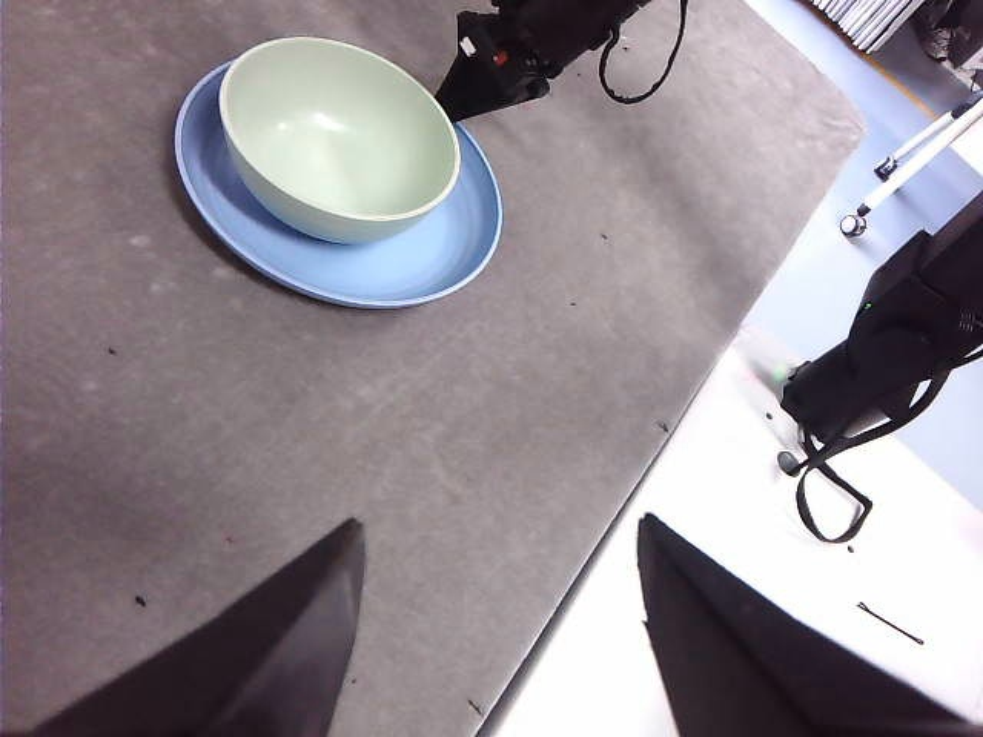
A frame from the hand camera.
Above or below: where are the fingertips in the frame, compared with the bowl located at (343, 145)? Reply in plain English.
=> In the frame, the fingertips are below the bowl located at (343, 145).
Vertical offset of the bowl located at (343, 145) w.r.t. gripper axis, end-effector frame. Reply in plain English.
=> For the arm to point straight at the bowl located at (343, 145), its up/down shift in the gripper's own frame is 1.9 inches up.
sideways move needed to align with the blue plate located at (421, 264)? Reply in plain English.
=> The left/right gap between the gripper fingers and the blue plate located at (421, 264) measures 2.1 inches left.
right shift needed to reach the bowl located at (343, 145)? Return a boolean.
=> False
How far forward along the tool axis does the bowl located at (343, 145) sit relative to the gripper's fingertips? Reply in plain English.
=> Along where the gripper points, the separation between its tips and the bowl located at (343, 145) is 15.2 inches.
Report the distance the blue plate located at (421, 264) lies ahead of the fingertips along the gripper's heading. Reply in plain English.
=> Projected onto the approach axis, the distance from the fingertips to the blue plate located at (421, 264) comes to 13.4 inches.
